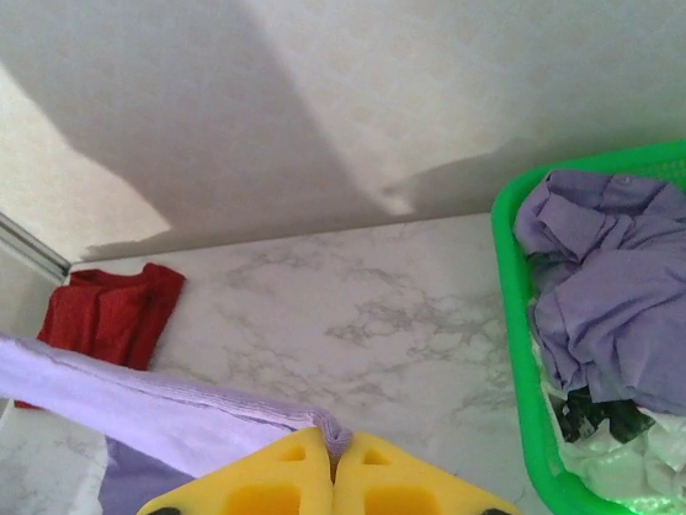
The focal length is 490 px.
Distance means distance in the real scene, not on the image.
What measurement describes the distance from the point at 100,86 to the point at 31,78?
83 millimetres

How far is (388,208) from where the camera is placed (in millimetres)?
701

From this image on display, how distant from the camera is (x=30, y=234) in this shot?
2.862 ft

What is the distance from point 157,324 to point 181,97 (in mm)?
347

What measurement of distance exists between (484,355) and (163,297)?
0.483 meters

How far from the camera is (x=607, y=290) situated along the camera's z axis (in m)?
0.453

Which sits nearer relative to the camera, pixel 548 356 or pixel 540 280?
pixel 548 356

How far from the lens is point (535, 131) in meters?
0.558

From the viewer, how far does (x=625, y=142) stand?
56.0 centimetres

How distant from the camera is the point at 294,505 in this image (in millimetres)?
70

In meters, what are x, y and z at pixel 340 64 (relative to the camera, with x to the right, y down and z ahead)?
(-0.003, -0.199, 0.506)

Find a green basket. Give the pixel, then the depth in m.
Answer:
(515, 341), 0.456 m

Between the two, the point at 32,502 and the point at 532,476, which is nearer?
the point at 532,476

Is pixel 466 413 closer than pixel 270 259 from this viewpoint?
Yes

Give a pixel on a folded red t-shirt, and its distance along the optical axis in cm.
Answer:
(108, 318), 74.3 cm

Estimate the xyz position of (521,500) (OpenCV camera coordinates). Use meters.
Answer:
(0.172, 0.234, 0.461)

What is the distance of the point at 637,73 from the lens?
0.488 metres

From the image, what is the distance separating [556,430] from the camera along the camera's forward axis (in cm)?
45.4

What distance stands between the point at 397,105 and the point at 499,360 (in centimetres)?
30.7
